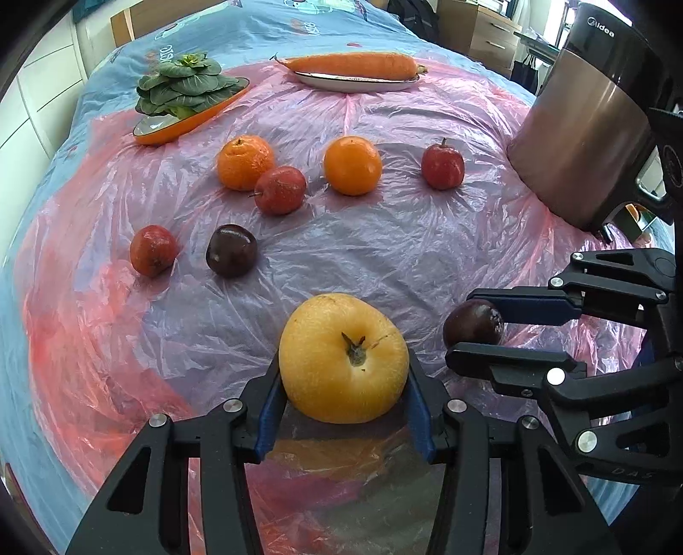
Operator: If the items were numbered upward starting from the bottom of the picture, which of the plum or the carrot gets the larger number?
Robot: the carrot
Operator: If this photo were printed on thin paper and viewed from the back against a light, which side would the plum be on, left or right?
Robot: left
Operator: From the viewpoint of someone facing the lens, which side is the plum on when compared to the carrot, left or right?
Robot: left
